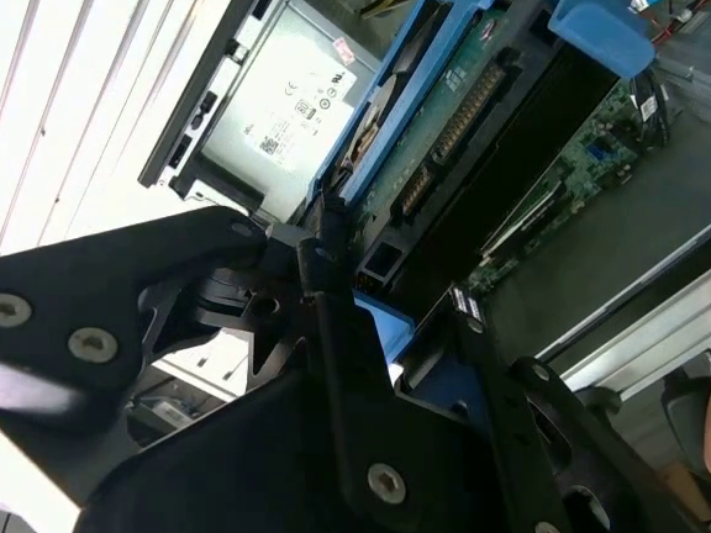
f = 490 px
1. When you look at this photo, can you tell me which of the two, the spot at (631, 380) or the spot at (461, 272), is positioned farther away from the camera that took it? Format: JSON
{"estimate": "spot at (631, 380)"}
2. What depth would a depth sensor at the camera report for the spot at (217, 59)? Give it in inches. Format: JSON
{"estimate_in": 11.2}
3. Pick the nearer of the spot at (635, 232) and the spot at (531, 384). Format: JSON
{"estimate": "spot at (531, 384)"}
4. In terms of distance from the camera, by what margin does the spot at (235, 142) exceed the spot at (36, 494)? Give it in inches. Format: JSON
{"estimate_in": 10.4}
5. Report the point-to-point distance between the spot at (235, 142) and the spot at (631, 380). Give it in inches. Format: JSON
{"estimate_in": 23.7}
